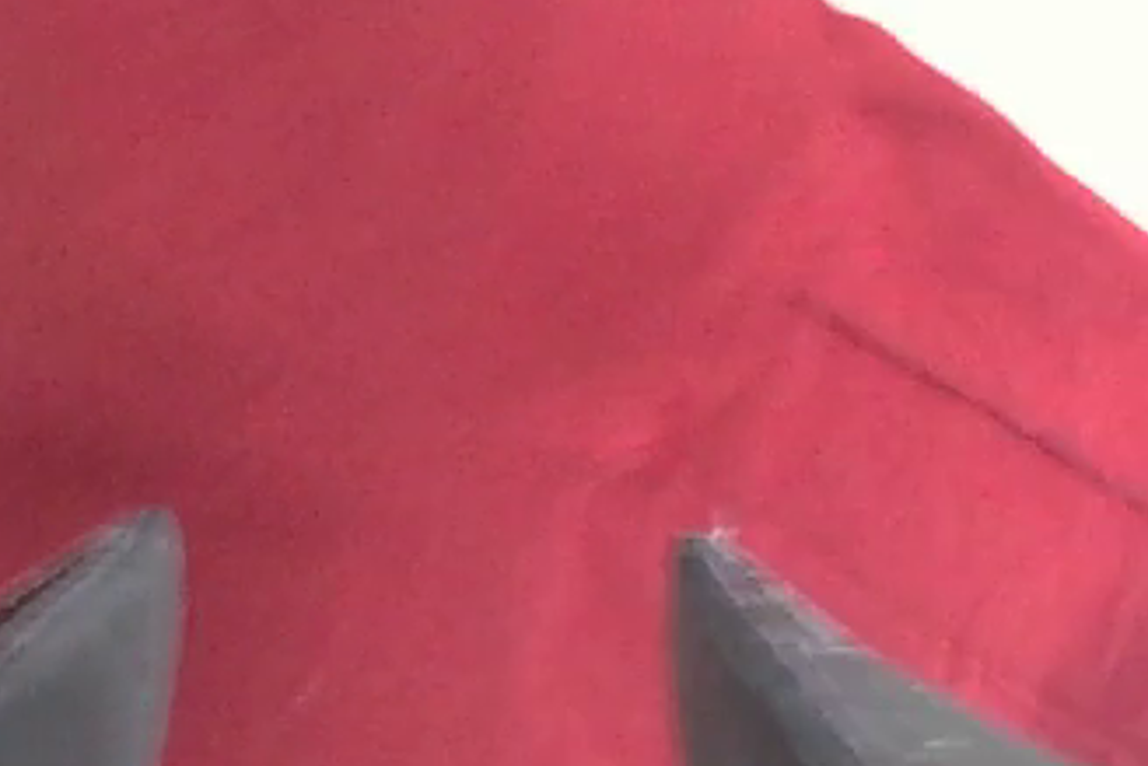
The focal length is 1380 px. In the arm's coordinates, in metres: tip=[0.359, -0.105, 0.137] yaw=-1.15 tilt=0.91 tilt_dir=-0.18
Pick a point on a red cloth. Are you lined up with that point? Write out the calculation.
Red cloth: pixel (29, 43)
Going straight down, the gripper lands at: (49, 395)
Error right in the image ≈ -0.001 m
Error up in the image ≈ 0.062 m
Image right, in the arm's axes = (cos(yaw), sin(yaw)) = (cos(-1.15), sin(-1.15)) = (0.408, -0.913)
Image up, in the arm's axes = (-sin(yaw), cos(yaw)) = (0.913, 0.408)
Move = error right * image right + error up * image up = -0.001 * (0.408, -0.913) + 0.062 * (0.913, 0.408) = (0.056, 0.026) m
Goal = tip + move = (0.359, -0.105) + (0.056, 0.026) = (0.415, -0.079) m
Distance to move = sqrt(0.056^2 + 0.026^2) = 0.062 m
Lined up (within 0.02 m)? 0.062 >= 0.02, so no
